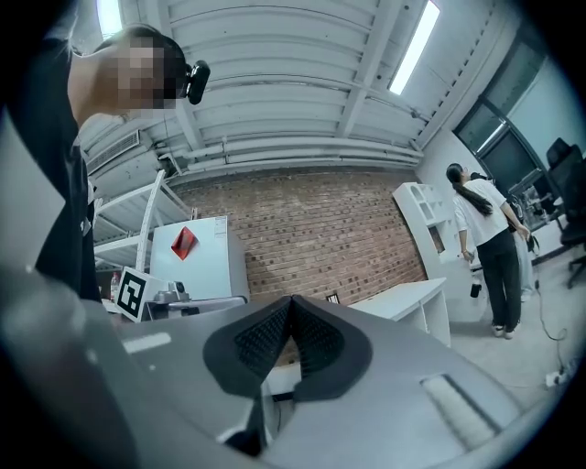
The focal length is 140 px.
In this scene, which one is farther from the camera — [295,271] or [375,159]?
[375,159]

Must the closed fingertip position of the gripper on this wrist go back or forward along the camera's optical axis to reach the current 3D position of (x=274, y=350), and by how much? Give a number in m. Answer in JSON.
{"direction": "back", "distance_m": 0.032}

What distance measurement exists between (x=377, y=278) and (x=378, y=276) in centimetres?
2.5

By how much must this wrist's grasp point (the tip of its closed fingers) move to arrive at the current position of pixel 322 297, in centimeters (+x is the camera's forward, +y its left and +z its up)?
(112.4, -29.5, -58.6)

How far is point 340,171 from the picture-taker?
6.359 ft

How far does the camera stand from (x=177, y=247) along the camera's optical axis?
657 mm

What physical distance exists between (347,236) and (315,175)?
94.9cm

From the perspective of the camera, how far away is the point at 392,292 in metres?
1.118

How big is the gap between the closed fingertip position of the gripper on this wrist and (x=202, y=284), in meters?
0.723

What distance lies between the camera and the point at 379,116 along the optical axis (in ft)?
5.170

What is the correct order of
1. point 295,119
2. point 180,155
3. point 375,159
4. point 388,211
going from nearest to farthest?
point 180,155 < point 295,119 < point 388,211 < point 375,159

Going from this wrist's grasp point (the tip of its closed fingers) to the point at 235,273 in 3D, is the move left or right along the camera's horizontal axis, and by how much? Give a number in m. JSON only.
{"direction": "left", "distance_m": 0.345}

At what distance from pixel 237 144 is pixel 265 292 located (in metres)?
1.570

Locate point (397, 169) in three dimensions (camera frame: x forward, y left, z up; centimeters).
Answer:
(224.0, -209.0, 121.6)

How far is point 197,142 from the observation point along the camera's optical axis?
1317mm

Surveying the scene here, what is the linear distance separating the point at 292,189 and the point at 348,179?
2.879 ft

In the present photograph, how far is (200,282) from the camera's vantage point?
62.0 cm

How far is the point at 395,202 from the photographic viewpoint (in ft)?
6.011

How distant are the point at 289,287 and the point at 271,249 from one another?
1.331 ft

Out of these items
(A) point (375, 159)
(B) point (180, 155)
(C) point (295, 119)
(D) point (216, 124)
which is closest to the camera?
(B) point (180, 155)

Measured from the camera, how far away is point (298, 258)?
1.356m

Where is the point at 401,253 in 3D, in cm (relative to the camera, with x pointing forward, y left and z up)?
(150.5, -139.9, -29.7)

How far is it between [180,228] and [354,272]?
154.8cm

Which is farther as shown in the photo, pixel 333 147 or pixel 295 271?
pixel 333 147

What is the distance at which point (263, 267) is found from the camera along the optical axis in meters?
1.289

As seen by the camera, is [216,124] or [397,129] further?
[397,129]

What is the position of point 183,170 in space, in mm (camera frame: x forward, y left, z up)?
(1439, 1402, 765)
